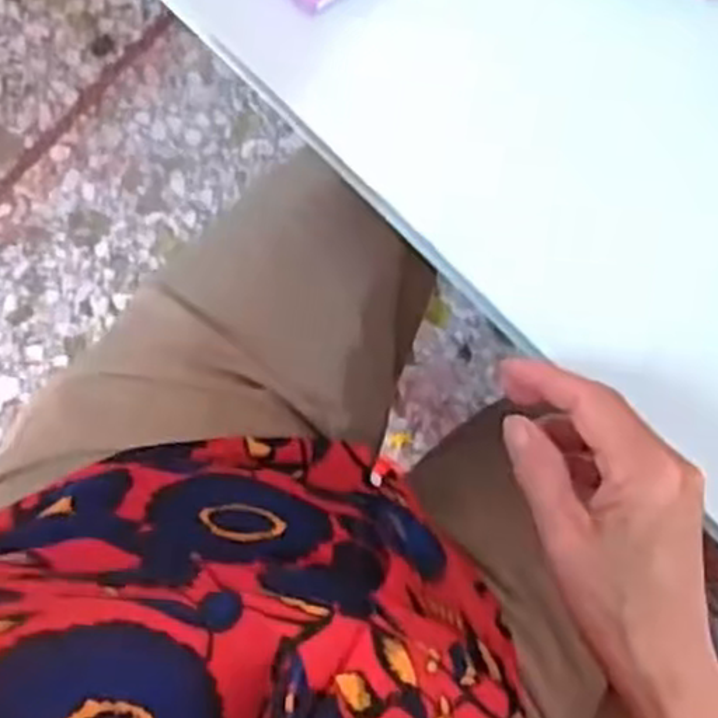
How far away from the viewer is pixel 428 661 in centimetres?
37.8

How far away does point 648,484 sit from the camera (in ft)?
1.264

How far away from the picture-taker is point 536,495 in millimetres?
408

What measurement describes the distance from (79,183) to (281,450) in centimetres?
64.0

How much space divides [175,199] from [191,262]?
20.98 inches

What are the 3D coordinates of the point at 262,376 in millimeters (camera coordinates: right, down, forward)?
(-54, 9, 578)

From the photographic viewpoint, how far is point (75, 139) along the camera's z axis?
1082 millimetres

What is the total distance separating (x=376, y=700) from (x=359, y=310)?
0.306 m

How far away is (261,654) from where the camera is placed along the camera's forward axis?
31.2 centimetres

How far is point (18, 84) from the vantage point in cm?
106.6

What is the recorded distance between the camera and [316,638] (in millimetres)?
343

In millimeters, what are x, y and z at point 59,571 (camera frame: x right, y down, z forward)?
(-104, 73, 359)

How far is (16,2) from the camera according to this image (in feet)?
3.477

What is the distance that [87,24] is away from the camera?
3.522ft

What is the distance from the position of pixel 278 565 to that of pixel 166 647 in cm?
14.1

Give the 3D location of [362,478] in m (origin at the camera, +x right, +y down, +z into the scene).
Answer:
(0.002, 0.064, 0.554)
